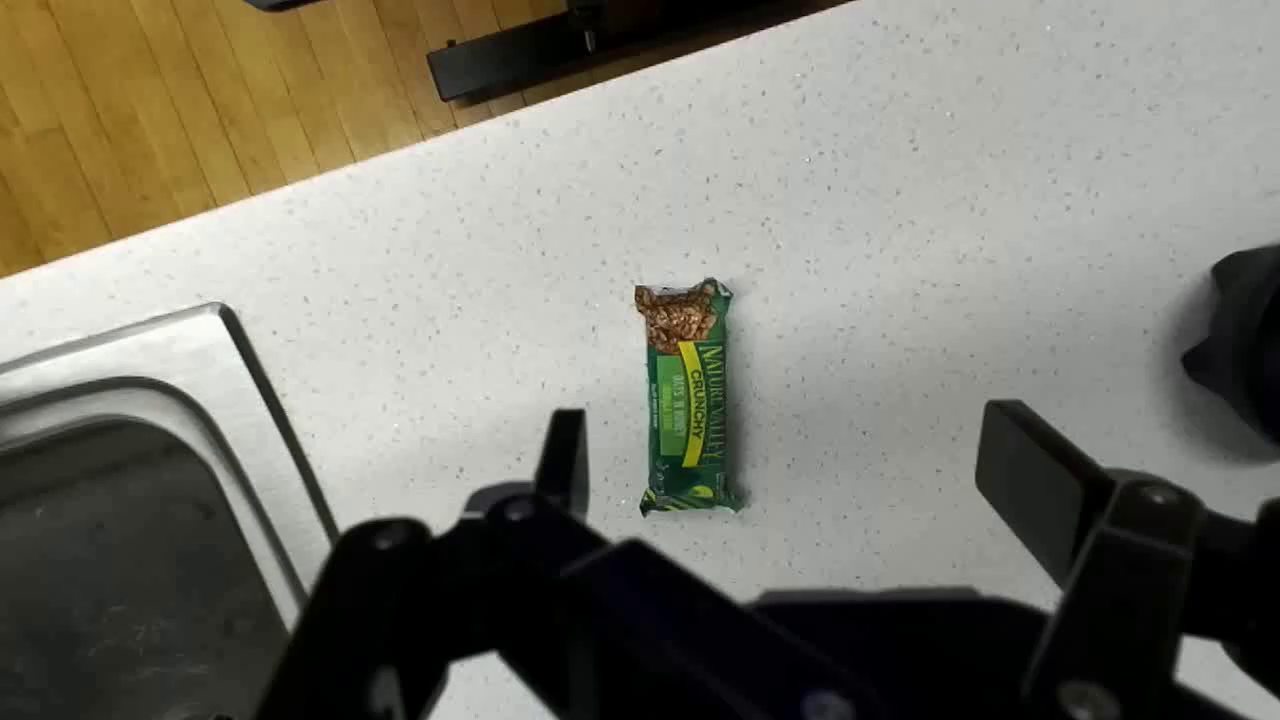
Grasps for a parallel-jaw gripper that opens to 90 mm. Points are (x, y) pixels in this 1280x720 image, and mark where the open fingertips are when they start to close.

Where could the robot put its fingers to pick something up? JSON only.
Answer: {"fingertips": [[627, 401], [738, 397]]}

